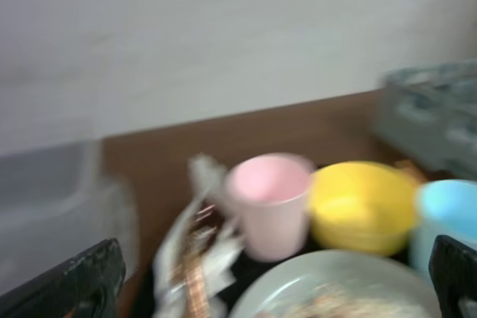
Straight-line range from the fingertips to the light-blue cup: 0.251 m.
